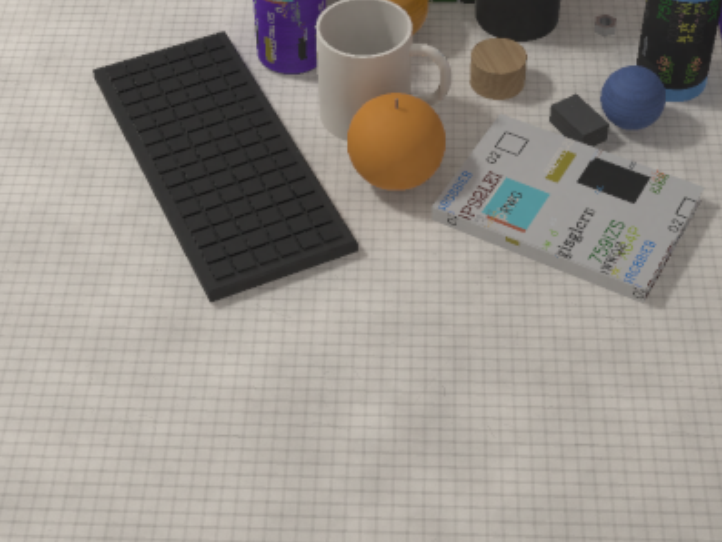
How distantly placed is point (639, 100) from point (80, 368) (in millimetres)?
523

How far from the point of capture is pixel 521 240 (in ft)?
4.063

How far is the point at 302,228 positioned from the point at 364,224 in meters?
0.057

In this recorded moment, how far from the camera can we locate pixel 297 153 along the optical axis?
4.302 ft

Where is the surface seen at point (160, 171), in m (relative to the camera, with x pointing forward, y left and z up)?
(1.294, 0.171, 0.085)

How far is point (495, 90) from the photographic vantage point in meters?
1.366

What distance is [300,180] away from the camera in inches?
50.58

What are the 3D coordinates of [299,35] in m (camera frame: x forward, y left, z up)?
(1.362, 0.056, 0.212)

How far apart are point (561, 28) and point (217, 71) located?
0.332 meters

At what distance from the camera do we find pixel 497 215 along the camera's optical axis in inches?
49.47

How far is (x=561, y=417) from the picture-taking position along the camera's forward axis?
1.141 meters

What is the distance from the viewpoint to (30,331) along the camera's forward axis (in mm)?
1200

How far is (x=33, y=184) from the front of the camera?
130.9 cm

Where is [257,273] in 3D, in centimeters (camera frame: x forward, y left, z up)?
(122.0, 8.3, -0.2)

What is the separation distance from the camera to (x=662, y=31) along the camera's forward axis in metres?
1.318
